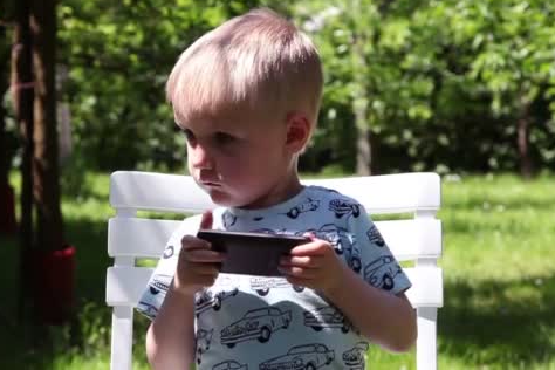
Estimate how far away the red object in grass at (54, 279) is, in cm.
532.0
